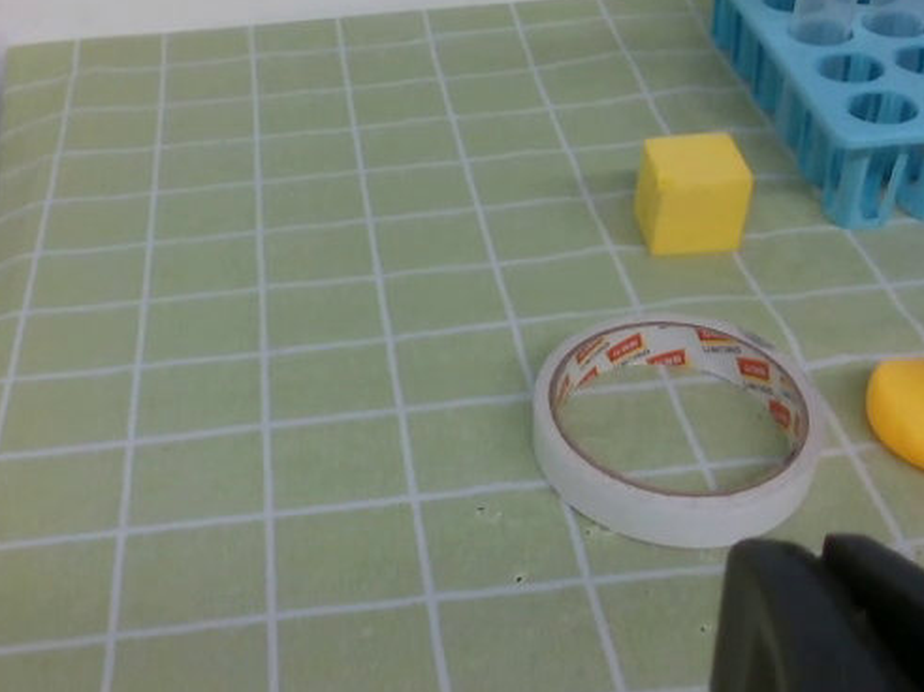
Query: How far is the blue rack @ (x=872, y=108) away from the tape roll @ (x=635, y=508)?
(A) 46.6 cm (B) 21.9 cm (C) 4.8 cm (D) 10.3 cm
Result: B
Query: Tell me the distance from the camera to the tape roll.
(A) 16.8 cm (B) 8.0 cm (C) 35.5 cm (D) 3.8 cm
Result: C
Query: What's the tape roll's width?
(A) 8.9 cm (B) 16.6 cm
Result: A
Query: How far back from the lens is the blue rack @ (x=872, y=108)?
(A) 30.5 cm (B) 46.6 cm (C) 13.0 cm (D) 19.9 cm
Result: B
